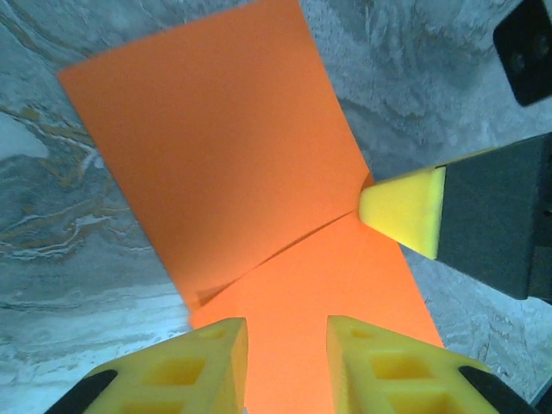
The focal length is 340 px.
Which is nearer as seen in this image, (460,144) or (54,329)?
(54,329)

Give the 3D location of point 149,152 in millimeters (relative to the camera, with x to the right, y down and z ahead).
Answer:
(-52, -22, 135)

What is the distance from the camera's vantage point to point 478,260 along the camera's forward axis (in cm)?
12.3

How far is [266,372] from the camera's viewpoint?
6.39 inches

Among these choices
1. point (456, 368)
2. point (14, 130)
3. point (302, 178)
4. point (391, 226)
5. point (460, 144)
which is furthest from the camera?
point (460, 144)

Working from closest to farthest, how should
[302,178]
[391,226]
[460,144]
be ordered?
[391,226]
[302,178]
[460,144]

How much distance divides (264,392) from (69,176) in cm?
12.8

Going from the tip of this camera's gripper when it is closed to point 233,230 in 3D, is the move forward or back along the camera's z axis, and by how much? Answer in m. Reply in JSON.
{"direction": "forward", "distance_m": 0.060}

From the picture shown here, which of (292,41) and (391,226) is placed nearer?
(391,226)

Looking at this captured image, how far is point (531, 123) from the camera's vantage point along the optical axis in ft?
1.020

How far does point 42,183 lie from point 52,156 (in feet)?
0.033

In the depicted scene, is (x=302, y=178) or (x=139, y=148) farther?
(x=302, y=178)

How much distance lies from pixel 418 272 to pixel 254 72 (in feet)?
0.534

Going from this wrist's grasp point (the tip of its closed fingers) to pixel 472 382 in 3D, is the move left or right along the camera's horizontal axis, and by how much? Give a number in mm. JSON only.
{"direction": "right", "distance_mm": 32}

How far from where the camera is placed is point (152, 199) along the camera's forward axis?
0.136m

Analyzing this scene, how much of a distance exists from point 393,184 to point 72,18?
139 millimetres

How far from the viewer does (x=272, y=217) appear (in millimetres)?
163

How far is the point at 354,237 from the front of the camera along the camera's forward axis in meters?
0.187

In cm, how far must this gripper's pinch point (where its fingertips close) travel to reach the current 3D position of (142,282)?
7.0

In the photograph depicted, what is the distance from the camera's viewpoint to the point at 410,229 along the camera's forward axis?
0.134m

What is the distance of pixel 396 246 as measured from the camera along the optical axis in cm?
20.5

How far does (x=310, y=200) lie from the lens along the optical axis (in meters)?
0.174

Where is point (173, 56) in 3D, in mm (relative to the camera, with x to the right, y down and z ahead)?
(-45, -63, 141)

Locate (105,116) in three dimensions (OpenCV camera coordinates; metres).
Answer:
(-0.066, -0.035, 0.128)

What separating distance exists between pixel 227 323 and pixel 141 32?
0.119 meters

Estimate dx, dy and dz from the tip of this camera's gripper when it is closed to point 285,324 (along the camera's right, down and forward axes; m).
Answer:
(0.001, 0.023, 0.074)

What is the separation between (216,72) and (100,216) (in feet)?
0.258
